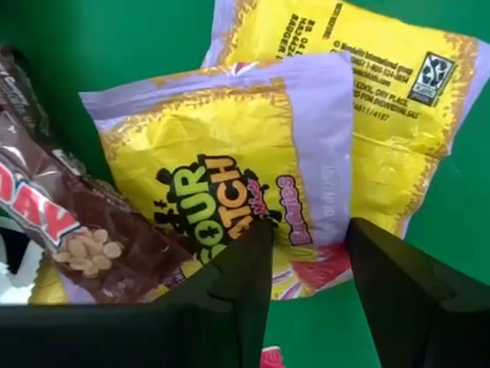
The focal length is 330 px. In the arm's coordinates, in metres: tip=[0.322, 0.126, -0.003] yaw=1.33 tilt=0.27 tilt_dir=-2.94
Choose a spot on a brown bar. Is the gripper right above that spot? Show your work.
Brown bar: pixel (39, 214)
Spot straight below the gripper: (308, 238)
Offset right in the picture ≈ -0.070 m
Offset up in the picture ≈ 0.012 m
Picture right, in the arm's axes = (cos(yaw), sin(yaw)) = (cos(1.33), sin(1.33)) = (0.238, 0.971)
Picture up, in the arm's axes = (-sin(yaw), cos(yaw)) = (-0.971, 0.238)
Move = offset right · picture right + offset up · picture up = -0.070 · (0.238, 0.971) + 0.012 · (-0.971, 0.238) = (-0.028, -0.065) m
Target = tip + move = (0.322, 0.126) + (-0.028, -0.065) = (0.294, 0.061) m
Length of the move = √((-0.028)² + (-0.065)²) = 0.071 m
Lined up (within 0.02 m)? 0.071 ≥ 0.02, so no
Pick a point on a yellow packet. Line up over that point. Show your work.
Yellow packet: pixel (227, 199)
Spot straight below the gripper: (308, 238)
Offset right in the picture ≈ -0.023 m
Offset up in the picture ≈ 0.014 m
Picture right, in the arm's axes = (cos(yaw), sin(yaw)) = (cos(1.33), sin(1.33)) = (0.238, 0.971)
Picture up, in the arm's axes = (-sin(yaw), cos(yaw)) = (-0.971, 0.238)
Move = offset right · picture right + offset up · picture up = -0.023 · (0.238, 0.971) + 0.014 · (-0.971, 0.238) = (-0.019, -0.019) m
Target = tip + move = (0.322, 0.126) + (-0.019, -0.019) = (0.303, 0.107) m
Length of the move = √((-0.019)² + (-0.019)²) = 0.027 m
Lined up to begin with (within 0.02 m)? 0.027 ≥ 0.02, so no
